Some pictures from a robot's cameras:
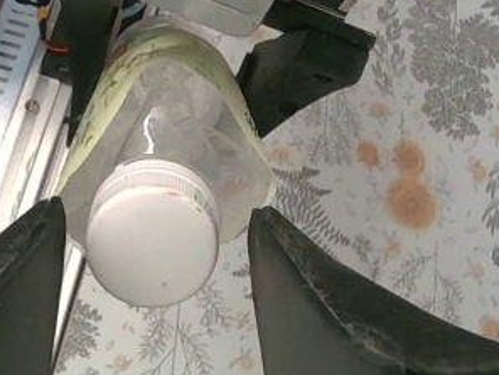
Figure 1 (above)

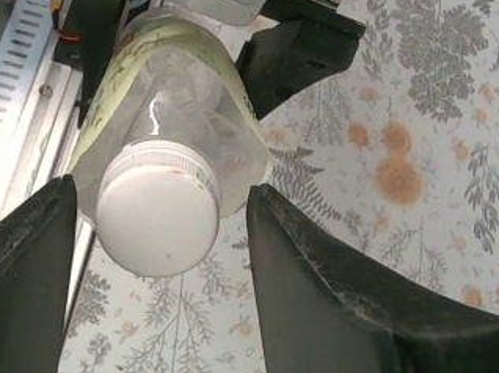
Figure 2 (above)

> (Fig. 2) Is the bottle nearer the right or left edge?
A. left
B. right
A. left
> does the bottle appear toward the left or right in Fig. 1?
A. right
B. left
B. left
